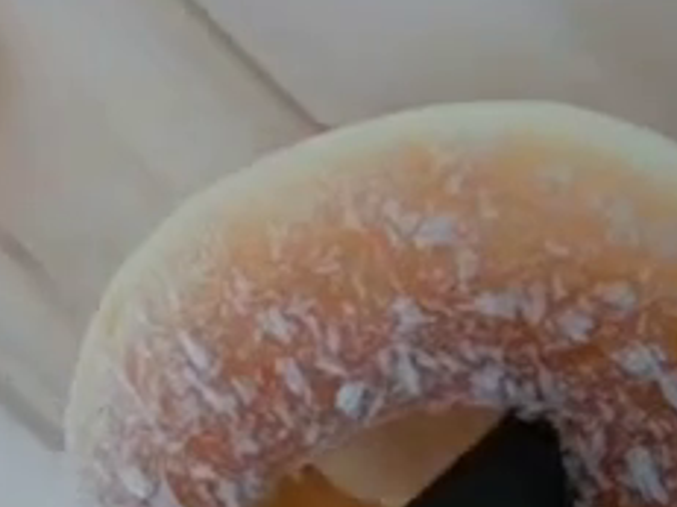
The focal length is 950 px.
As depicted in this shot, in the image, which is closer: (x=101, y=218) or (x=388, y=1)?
(x=388, y=1)

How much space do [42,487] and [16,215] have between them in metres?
0.046

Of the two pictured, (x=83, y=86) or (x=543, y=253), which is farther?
(x=83, y=86)

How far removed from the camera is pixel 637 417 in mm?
86

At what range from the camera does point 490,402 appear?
0.090m

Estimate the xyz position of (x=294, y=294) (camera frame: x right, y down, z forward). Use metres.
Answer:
(-0.004, 0.004, 0.091)

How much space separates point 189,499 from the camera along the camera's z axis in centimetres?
10.0

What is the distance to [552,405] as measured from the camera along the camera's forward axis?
0.088 m

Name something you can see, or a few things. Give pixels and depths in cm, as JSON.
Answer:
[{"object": "sugared doughnut", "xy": [467, 382], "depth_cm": 8.9}]

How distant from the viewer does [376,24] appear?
0.138 m

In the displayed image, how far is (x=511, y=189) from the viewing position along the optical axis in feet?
0.288

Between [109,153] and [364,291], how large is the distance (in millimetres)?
77

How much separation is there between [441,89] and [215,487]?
0.214 ft

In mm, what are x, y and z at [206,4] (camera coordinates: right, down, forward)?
(-18, -35, 145)

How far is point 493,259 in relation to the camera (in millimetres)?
86

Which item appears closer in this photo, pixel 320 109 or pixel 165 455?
pixel 165 455

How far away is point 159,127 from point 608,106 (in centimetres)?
6.7

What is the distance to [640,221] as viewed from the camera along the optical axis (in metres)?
0.085
